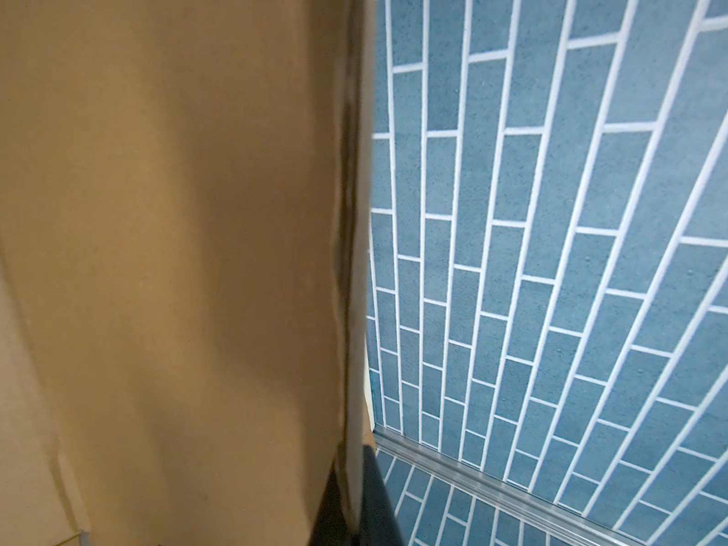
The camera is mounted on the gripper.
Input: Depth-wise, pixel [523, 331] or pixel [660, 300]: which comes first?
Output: pixel [660, 300]
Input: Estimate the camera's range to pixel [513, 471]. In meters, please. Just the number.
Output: 0.56
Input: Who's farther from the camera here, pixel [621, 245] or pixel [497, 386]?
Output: pixel [497, 386]
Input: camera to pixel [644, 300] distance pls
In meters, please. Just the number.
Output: 0.34
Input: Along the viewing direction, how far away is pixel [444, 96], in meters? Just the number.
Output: 0.35
